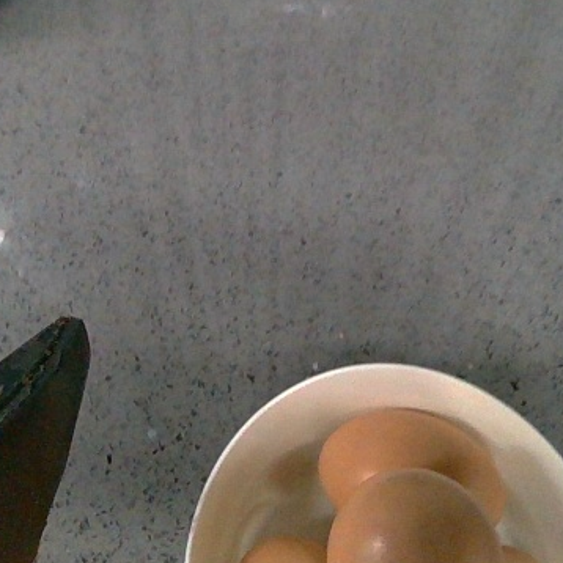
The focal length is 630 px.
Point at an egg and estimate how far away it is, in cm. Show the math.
Location: (379, 441)
Opposite edges: (321, 453), (497, 471)
Size in the image = √((497 - 321)² + (471 - 453)²) = 177 px
True size ≈ 5.3 cm
Depth = focal length × true size / size in the image = 630 × 5.3 / 177 = 18.9 cm
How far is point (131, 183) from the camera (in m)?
0.311
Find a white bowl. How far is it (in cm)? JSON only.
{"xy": [264, 493], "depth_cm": 19.6}
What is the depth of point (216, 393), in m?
0.242
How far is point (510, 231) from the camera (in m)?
0.296
